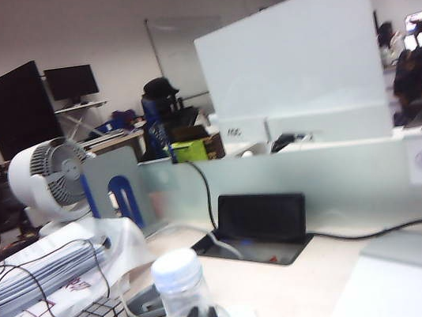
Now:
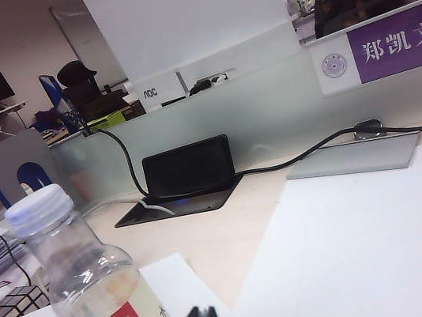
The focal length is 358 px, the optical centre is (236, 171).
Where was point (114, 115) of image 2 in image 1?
[196, 142]
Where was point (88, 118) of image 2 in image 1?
[172, 141]
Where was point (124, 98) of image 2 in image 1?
[206, 129]
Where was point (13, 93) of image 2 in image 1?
[97, 90]
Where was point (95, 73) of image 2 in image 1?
[177, 91]
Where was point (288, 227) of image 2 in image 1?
[359, 308]
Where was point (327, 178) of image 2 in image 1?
[402, 265]
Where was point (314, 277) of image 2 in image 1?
out of view
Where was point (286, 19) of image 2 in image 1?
[384, 100]
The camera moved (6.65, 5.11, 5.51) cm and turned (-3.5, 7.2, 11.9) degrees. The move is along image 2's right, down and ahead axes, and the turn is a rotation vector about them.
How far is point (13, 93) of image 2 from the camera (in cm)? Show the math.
Match in image 1: (97, 90)
Lens distortion: small
With the camera's turn undone = (97, 90) rotated by (3.5, -7.2, -11.9) degrees = (23, 99)
Shift in x = 23 - 13 = 10 px
Pixels from centre = 23 - 236 = -213 px
Depth = (focal length · move right - pixels from centre · move ahead) / shift = (358 · 6.65 - (-213) · 5.51) / 10 = (2380.7 - (-1173.63)) / 10 = 3554.33 / 10 = 355.4 cm
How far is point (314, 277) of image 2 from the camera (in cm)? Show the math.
Match in image 1: out of view, so can't triangulate
Depth ≈ 35.8 cm
